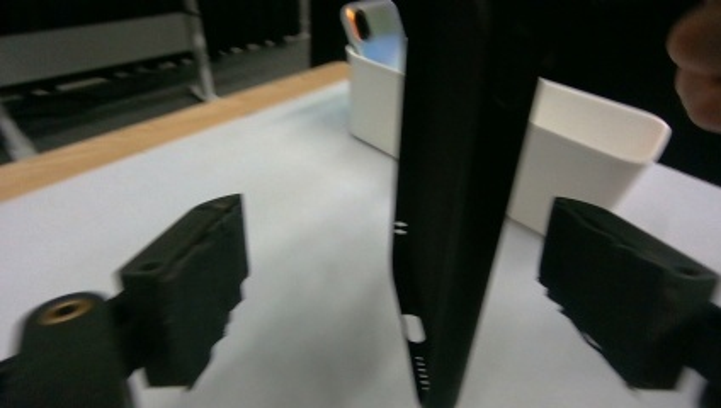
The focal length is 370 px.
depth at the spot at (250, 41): 231.8 cm
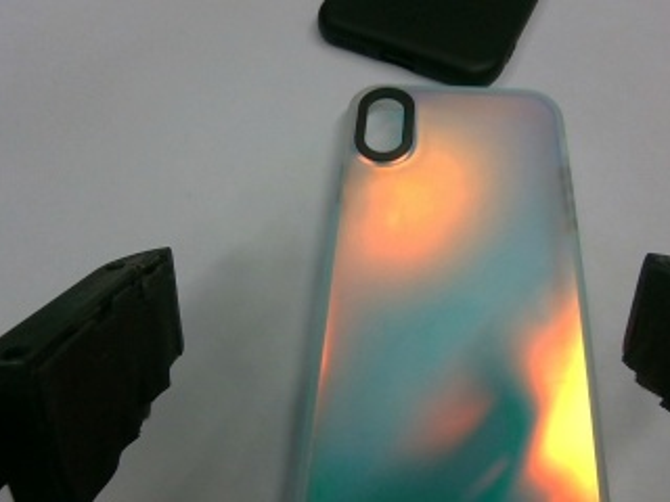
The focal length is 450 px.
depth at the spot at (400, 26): 17.3 cm
